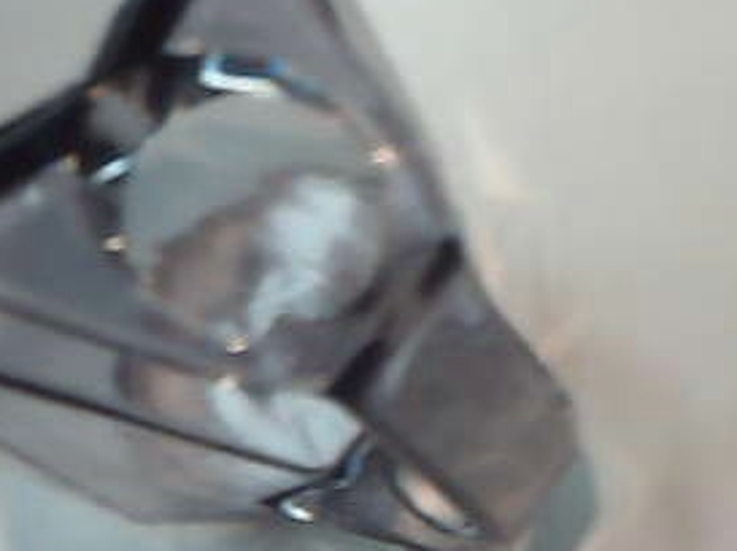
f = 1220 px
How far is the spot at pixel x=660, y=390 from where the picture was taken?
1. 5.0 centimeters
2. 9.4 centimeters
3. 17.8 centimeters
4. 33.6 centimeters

3

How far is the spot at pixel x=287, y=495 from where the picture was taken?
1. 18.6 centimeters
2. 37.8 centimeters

1

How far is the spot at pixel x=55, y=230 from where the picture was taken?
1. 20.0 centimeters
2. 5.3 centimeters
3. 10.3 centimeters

3

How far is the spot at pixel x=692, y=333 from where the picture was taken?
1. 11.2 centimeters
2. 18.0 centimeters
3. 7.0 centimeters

2

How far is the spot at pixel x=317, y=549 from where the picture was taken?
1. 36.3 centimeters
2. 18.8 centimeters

2

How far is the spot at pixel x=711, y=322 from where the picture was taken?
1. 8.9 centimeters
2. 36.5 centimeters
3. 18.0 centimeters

3

